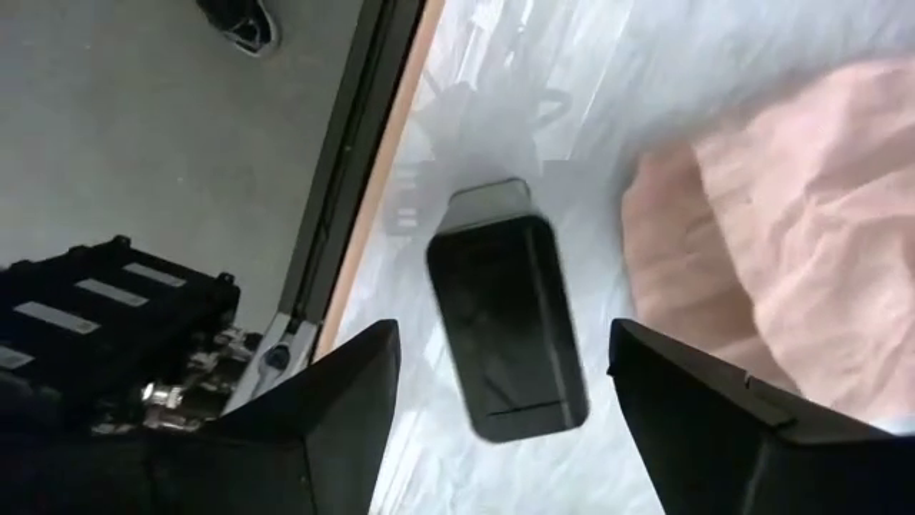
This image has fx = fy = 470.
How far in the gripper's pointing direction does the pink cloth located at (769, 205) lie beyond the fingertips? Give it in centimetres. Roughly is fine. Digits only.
6
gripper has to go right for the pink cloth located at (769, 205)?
yes
